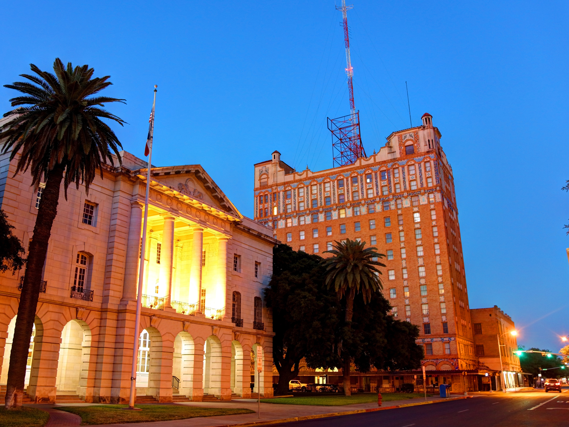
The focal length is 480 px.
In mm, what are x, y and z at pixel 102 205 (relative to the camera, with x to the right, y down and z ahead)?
(-13124, -542, 34700)

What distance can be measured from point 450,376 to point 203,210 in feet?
190

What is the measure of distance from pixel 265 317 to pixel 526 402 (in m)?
25.0

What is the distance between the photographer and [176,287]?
4357cm

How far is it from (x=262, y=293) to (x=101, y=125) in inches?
1111

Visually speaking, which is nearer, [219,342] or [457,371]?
[219,342]

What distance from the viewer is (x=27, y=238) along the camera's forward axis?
29.3 meters

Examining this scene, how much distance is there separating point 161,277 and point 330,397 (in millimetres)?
19718

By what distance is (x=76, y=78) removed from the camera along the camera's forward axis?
26936 mm

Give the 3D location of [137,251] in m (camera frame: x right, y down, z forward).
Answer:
(-10.84, 2.81, 35.46)

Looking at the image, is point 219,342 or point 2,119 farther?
point 219,342

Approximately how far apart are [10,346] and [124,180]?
1339 cm

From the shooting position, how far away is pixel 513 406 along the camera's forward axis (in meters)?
32.0

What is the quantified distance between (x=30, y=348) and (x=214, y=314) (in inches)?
584

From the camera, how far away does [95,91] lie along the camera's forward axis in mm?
27207

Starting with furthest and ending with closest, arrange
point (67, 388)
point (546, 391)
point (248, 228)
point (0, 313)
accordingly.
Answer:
1. point (546, 391)
2. point (248, 228)
3. point (67, 388)
4. point (0, 313)

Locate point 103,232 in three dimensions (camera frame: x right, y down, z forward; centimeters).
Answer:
(-1300, 137, 3448)

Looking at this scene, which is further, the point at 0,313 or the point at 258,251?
the point at 258,251

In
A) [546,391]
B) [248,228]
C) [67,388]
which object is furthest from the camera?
[546,391]

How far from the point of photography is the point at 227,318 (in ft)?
142

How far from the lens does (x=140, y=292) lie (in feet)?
90.5

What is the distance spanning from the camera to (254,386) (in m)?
49.2

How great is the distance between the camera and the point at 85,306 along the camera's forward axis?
31.7 m
